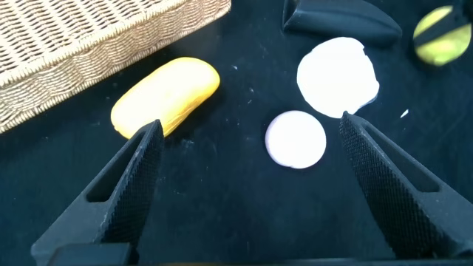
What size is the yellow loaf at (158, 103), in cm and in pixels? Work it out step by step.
Actual size ≈ 11.1 cm
Edge pixels: (124, 135), (203, 61)
Size in the image = √((203 - 124)² + (135 - 61)²) = 108 px
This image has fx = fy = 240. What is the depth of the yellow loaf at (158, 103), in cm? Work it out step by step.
Depth = focal length × actual size / size in the image = 240 × 11.1 / 108 = 24.7 cm
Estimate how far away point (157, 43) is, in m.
0.283
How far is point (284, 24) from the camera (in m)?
0.339
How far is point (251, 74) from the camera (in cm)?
31.3
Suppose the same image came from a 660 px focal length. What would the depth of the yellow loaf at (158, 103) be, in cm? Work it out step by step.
Depth = focal length × actual size / size in the image = 660 × 11.1 / 108 = 67.8 cm
